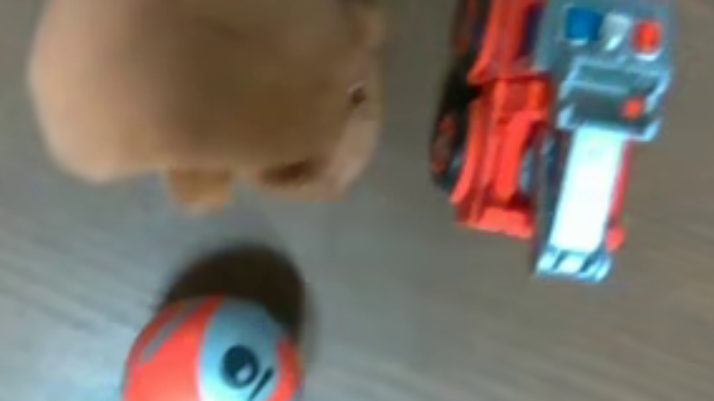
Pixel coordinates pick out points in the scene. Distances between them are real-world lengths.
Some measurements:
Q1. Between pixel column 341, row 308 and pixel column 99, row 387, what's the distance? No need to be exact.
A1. 9 cm

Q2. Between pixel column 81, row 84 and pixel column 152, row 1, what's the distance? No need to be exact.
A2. 3 cm

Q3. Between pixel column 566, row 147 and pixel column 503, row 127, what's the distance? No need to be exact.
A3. 3 cm

